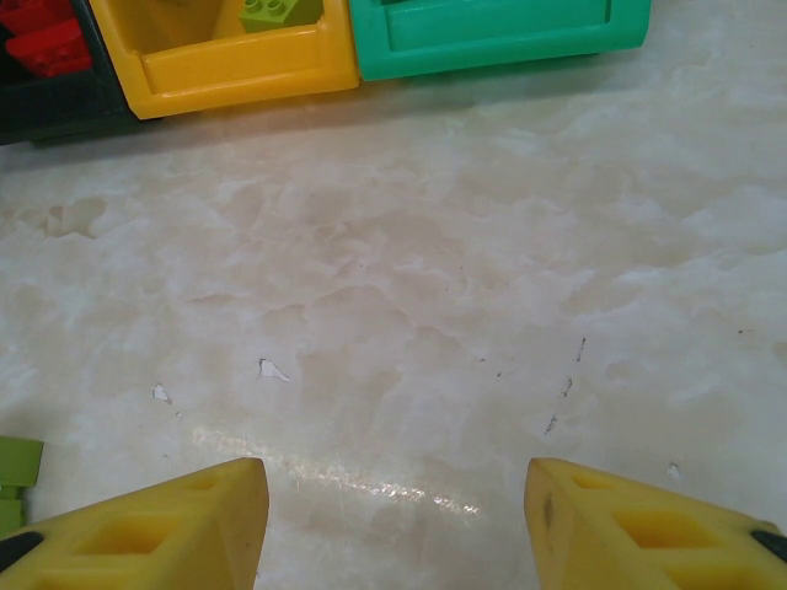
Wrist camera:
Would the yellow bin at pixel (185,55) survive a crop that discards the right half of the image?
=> yes
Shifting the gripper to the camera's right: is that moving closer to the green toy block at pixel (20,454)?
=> no
